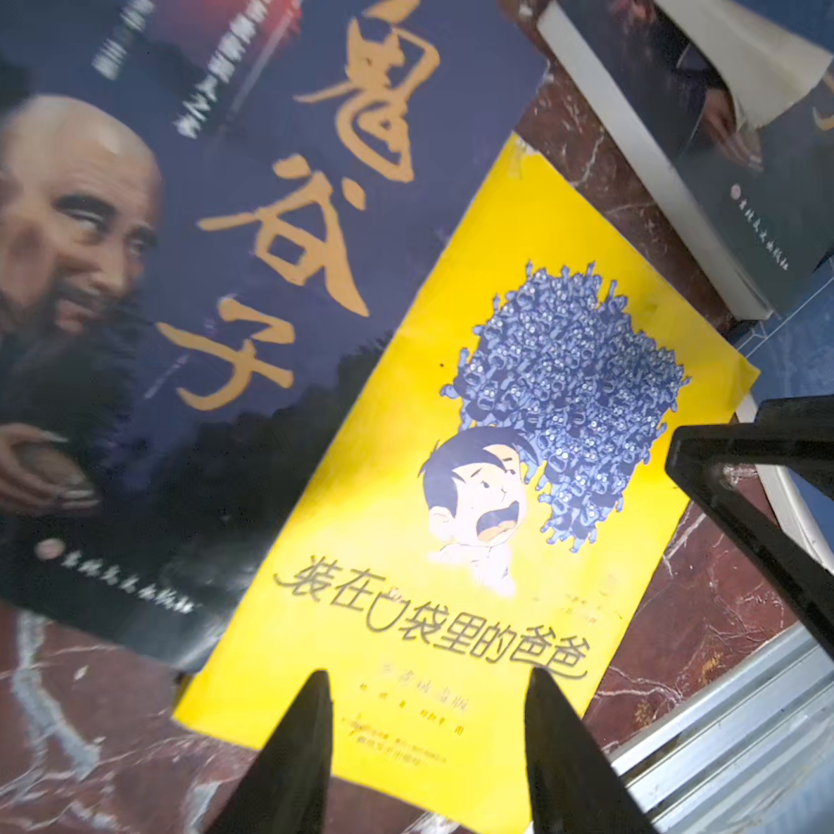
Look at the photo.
fingertip-to-yellow cartoon book at pixel (447, 512) distance (centimeters) = 7.9
lateral correction for the dark blue portrait book at pixel (81, 255) (centimeters; positive means right) = -9.1
hand-cam up/down offset from the gripper axis to the dark blue portrait book at pixel (81, 255) (centimeters; use signs: + is down) = -6.8
forward distance from fingertips along the gripper's pointing direction to the dark blue portrait book at pixel (81, 255) (centimeters) = 6.7
